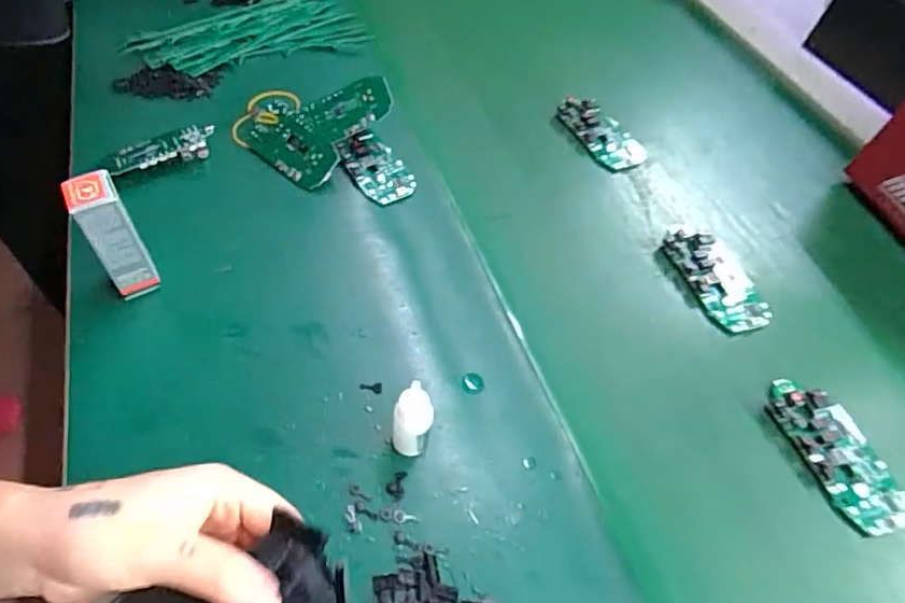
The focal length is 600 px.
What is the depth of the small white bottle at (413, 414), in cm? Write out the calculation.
Edges: (420, 383), (395, 452)
Physical span: about 4.2 cm
Apparent span = sqrt((420 - 395)^2 + (452 - 383)^2) = 73 px
Distance = focal length * physical span / apparent span = 600 * 4.2 / 73 = 34.5 cm
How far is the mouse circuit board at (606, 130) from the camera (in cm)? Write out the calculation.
Edges: (562, 101), (636, 168)
Physical span: about 9.2 cm
Apparent span = sqrt((636 - 562)^2 + (168 - 101)^2) = 100 px
Distance = focal length * physical span / apparent span = 600 * 9.2 / 100 = 55.2 cm
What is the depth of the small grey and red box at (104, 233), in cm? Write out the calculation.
Edges: (78, 175), (140, 295)
Physical span: about 8.9 cm
Apparent span = sqrt((140 - 78)^2 + (295 - 175)^2) = 135 px
Distance = focal length * physical span / apparent span = 600 * 8.9 / 135 = 39.6 cm
